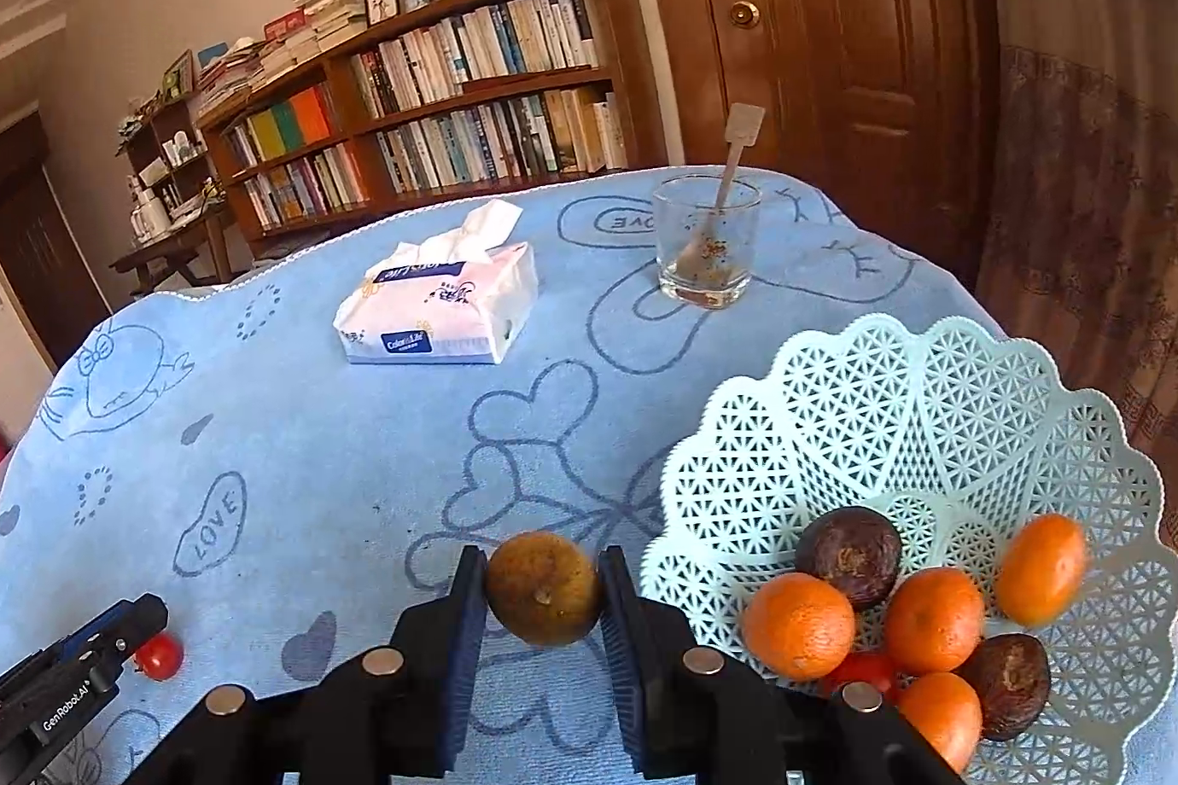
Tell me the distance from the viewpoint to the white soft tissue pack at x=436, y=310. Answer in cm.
Estimated at 31.6 cm.

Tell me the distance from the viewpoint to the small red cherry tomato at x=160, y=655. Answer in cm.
Estimated at 20.4 cm.

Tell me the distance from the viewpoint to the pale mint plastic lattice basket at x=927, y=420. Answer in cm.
Estimated at 18.9 cm.

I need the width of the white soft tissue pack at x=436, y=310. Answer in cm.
About 14.8 cm across.

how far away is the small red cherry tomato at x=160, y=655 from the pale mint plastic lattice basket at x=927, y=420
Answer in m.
They're about 0.392 m apart.

